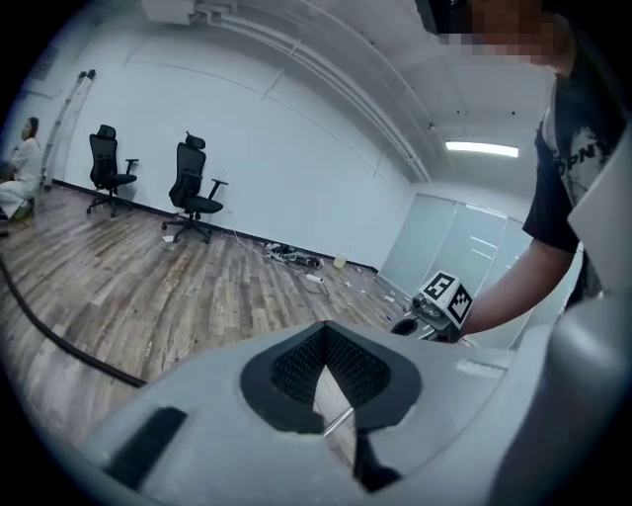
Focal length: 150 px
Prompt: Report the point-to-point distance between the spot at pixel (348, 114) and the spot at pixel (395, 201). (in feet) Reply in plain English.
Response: Straight line: 7.2 feet.

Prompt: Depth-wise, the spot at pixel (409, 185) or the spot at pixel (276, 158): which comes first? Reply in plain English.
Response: Going with the spot at pixel (276, 158).

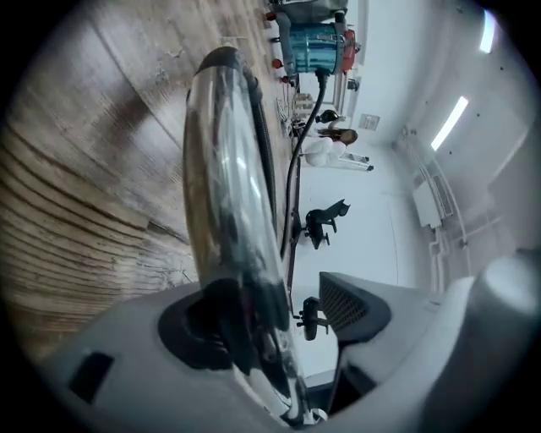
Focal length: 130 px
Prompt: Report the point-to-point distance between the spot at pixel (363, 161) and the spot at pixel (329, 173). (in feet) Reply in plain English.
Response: Straight line: 3.2 feet.

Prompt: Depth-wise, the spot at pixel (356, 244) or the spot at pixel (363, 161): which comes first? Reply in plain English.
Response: Going with the spot at pixel (356, 244).

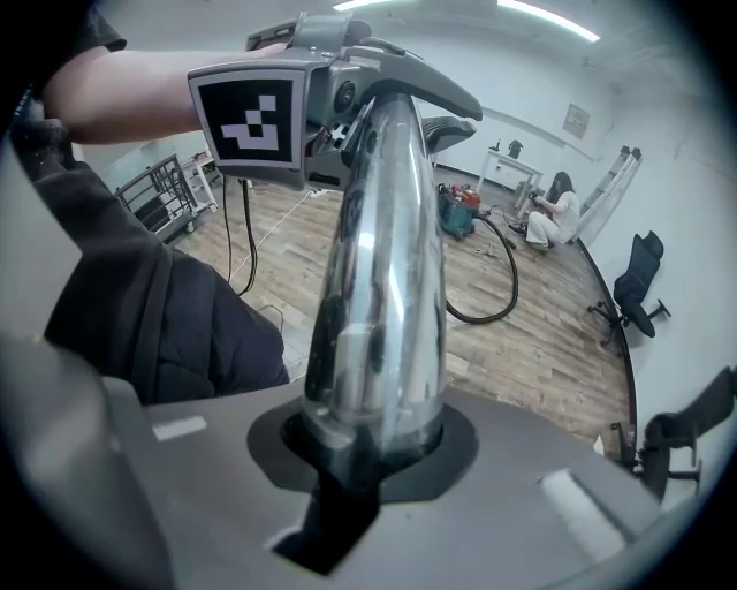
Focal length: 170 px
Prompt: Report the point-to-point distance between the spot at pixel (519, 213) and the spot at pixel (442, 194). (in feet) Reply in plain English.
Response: Straight line: 5.4 feet.

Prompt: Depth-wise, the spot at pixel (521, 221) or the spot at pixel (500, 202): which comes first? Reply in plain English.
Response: Going with the spot at pixel (521, 221).

